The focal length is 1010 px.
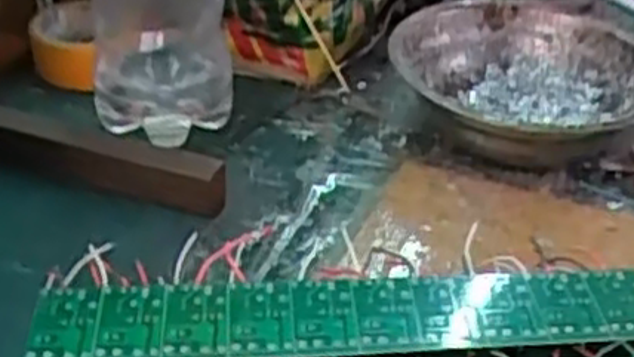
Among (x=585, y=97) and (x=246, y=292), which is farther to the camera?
(x=585, y=97)

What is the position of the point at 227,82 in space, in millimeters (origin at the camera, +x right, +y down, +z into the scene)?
(-41, -45, 476)

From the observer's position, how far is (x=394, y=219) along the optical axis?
16.42 inches

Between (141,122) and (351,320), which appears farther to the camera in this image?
(141,122)

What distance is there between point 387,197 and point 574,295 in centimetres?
11.9

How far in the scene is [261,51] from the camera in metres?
0.515

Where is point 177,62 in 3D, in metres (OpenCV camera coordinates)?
(-0.065, -0.054, 0.478)

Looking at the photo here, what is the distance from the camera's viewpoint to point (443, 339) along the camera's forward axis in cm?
31.7

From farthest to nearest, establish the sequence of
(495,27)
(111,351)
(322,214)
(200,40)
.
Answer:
1. (495,27)
2. (200,40)
3. (322,214)
4. (111,351)

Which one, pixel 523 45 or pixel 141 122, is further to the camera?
pixel 523 45

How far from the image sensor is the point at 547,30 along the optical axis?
52.2cm

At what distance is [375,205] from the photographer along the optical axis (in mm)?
432

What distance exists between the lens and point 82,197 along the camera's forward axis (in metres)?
0.441

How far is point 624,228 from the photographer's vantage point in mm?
423

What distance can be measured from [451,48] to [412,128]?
5.6 cm

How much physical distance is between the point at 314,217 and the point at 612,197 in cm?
13.6

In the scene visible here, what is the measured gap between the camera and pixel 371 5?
20.77 inches

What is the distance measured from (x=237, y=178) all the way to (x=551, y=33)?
19.0cm

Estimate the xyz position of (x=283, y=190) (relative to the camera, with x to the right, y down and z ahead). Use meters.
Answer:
(-0.014, 0.005, 0.442)

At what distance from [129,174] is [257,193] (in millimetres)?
54

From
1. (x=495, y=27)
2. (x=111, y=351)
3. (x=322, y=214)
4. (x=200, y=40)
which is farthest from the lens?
(x=495, y=27)

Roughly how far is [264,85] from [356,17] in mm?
59

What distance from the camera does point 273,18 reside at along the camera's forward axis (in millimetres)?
501
